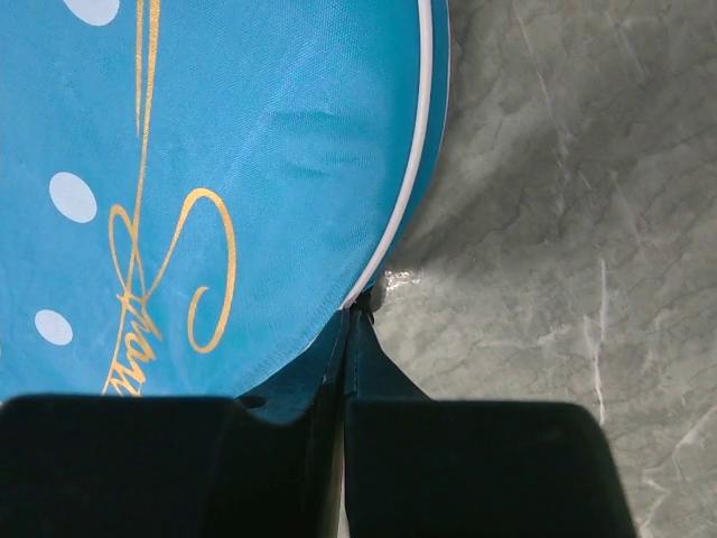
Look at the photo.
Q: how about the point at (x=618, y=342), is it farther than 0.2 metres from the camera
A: No
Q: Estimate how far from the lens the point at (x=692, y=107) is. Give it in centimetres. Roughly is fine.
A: About 12 centimetres
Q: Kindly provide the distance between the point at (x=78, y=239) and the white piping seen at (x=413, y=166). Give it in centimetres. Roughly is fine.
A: About 13 centimetres
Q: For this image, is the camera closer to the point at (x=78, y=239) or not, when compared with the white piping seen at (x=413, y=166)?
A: No
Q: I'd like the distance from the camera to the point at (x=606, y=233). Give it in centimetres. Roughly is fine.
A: About 14 centimetres
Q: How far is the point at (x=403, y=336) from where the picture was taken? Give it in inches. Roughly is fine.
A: About 7 inches
